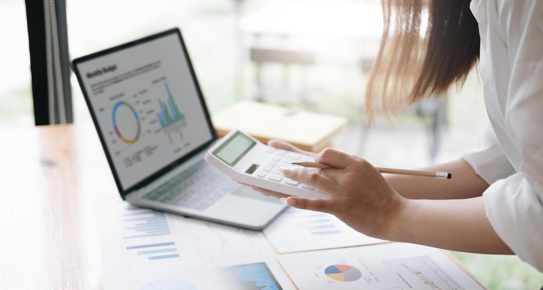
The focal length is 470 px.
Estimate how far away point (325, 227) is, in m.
0.836
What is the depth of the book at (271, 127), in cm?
127.8
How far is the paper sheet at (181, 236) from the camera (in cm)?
78.2
